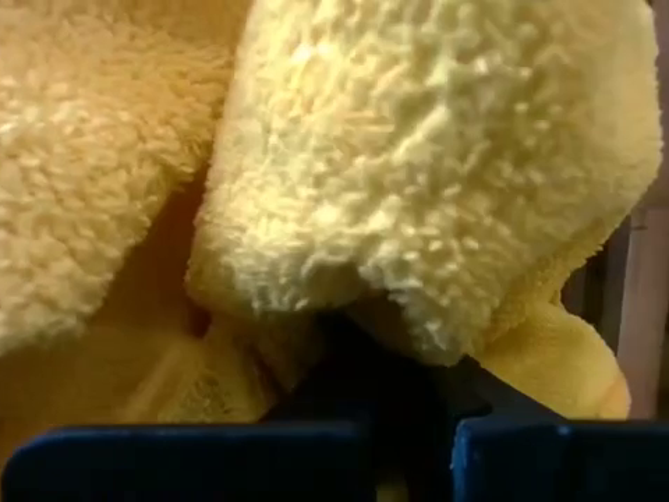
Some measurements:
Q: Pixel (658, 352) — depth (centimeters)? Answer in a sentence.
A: The camera sees pixel (658, 352) at a depth of 15.7 cm.
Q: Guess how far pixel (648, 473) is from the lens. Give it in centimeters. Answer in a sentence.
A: Pixel (648, 473) has a depth from the camera of 3.5 cm.
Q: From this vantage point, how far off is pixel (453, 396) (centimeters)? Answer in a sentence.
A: From the lens, pixel (453, 396) is about 6.5 cm away.
